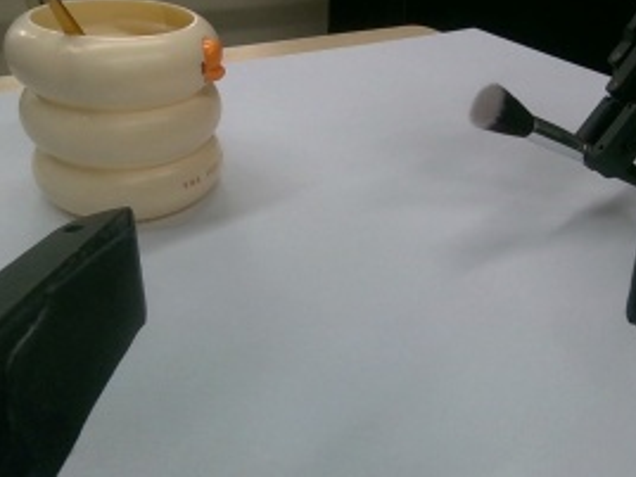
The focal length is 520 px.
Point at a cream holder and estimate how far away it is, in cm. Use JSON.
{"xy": [119, 98], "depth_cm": 23.6}
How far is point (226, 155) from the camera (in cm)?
35.0
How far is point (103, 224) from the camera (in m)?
0.08
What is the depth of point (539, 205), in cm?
33.5
